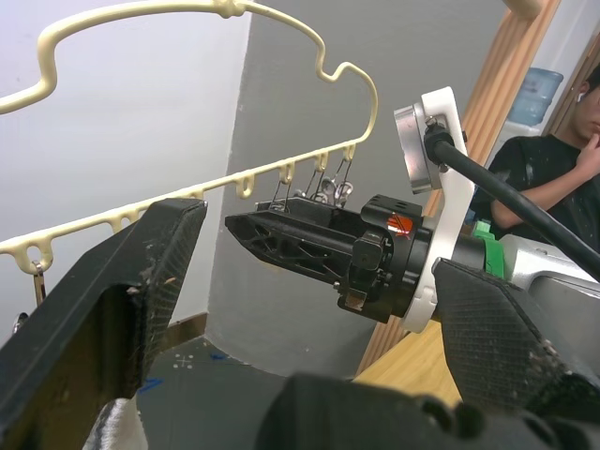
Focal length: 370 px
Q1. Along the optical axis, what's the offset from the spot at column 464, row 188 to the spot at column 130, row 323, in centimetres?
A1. -9.1

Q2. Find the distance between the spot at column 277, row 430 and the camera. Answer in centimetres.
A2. 5.0

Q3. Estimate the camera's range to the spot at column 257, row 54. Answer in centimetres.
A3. 91.0

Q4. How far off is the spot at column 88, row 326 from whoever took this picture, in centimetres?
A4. 6.0

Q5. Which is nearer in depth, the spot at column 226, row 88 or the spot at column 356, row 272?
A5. spot at column 356, row 272

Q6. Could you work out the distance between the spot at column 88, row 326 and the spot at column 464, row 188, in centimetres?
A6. 14.7

